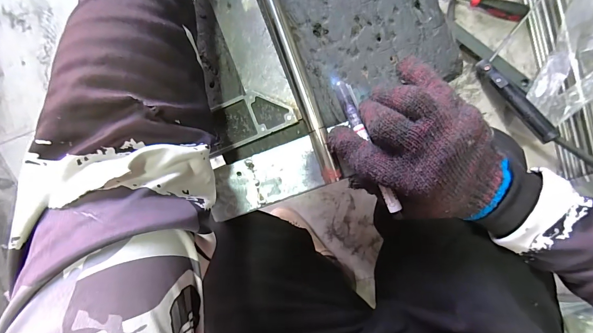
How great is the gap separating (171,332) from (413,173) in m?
0.192

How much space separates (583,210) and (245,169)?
28.3cm

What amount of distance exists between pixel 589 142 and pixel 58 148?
844 millimetres

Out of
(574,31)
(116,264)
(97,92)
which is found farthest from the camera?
(574,31)

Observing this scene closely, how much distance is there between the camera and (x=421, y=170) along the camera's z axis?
23.1 centimetres

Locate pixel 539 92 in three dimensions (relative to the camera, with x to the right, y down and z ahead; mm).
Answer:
(479, -147, 588)

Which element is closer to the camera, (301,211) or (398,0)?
(398,0)

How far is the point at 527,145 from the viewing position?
631 millimetres

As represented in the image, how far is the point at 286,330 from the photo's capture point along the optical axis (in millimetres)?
316

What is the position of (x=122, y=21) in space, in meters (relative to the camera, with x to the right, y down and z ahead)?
(-0.108, -0.090, 0.185)

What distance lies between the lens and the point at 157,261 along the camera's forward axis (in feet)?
0.508

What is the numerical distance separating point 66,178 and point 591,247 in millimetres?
363

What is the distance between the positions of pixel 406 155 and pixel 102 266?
0.683ft

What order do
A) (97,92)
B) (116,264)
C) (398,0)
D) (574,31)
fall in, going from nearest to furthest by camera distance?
(116,264) → (97,92) → (398,0) → (574,31)

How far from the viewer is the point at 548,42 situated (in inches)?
23.39

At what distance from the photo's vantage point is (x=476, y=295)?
11.93 inches

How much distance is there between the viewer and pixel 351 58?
28.6cm

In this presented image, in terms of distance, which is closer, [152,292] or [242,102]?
[152,292]

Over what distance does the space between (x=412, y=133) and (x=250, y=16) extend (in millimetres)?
191

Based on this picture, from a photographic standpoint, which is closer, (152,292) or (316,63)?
(152,292)

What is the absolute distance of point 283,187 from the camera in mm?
293

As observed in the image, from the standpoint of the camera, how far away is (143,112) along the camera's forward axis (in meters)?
0.185

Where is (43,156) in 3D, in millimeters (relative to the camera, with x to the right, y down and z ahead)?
(-139, -5, 163)
